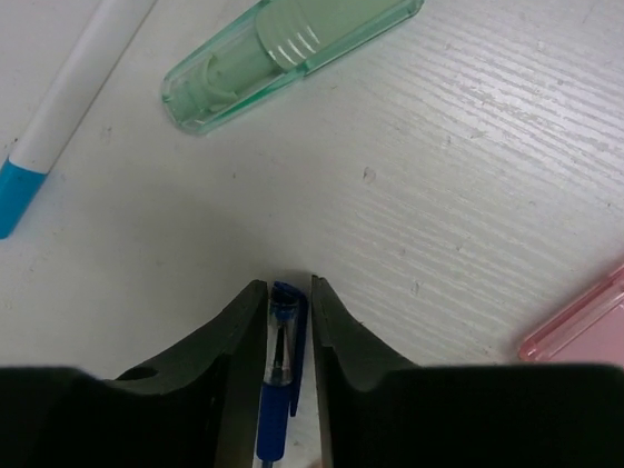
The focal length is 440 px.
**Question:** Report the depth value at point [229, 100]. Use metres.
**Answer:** 0.132m

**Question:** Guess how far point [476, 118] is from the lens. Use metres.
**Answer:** 0.137m

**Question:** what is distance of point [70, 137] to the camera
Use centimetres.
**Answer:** 14.5cm

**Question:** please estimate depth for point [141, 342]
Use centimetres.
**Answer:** 15.9cm

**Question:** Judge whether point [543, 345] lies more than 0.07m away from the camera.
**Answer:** yes

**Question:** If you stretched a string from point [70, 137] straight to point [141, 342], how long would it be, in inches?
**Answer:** 3.0in

